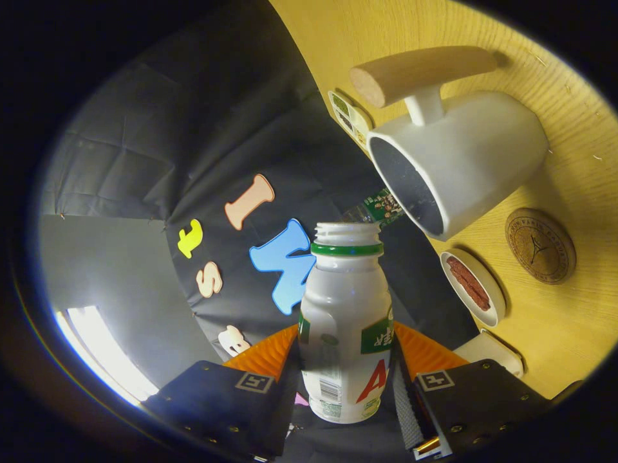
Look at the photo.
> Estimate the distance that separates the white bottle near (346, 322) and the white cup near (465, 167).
About 9.7cm, straight-line.
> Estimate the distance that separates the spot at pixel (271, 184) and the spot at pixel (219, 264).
About 51.3cm, straight-line.
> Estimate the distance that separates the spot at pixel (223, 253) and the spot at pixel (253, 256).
About 19.8cm, straight-line.
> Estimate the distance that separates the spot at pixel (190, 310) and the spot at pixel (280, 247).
About 85.7cm, straight-line.
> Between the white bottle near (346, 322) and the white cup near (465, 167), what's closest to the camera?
That's the white cup.
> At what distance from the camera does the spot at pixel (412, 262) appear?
The depth is 62.5cm.
